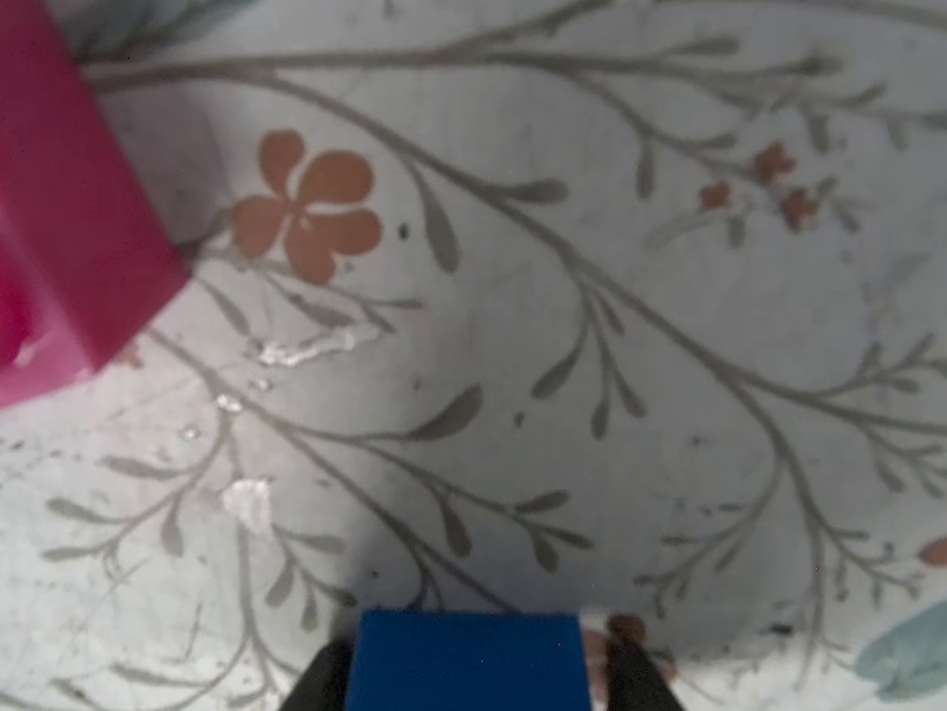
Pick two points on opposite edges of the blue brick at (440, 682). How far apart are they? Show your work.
Physical size ≈ 3.1 cm
Edge pixels: (350, 680), (586, 687)
Apparent size = √((586 - 350)² + (687 - 680)²) = 236 px
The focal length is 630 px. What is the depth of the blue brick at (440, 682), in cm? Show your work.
Distance = focal length · physical size / apparent size = 630 · 3.1 / 236 = 8.3 cm
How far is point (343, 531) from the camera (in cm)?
8.5
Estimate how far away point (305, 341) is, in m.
0.073
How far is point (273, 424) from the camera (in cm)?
7.8
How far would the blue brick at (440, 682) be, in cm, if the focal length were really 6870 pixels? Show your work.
Distance = focal length · physical size / apparent size = 6870 · 3.1 / 236 = 90.2 cm
